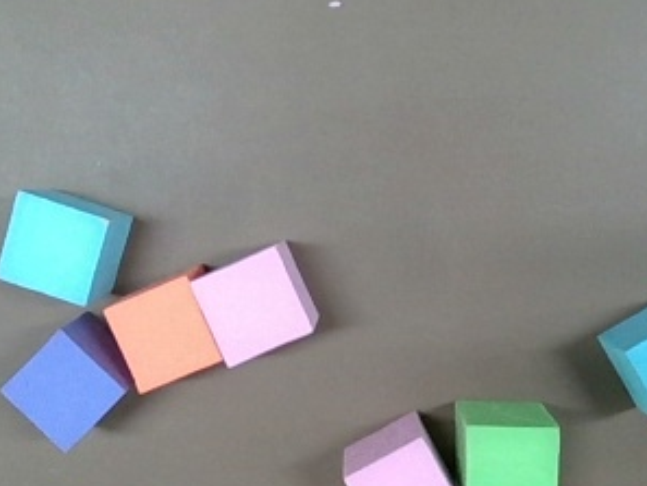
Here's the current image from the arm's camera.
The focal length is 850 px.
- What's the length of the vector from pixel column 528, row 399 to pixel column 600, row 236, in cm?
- 12.6 cm
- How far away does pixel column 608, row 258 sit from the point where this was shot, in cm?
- 58.9 cm
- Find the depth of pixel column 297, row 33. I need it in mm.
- 582 mm
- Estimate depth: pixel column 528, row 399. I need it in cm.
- 59.9 cm
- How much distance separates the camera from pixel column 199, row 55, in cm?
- 58.5 cm
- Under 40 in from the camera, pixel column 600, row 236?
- yes
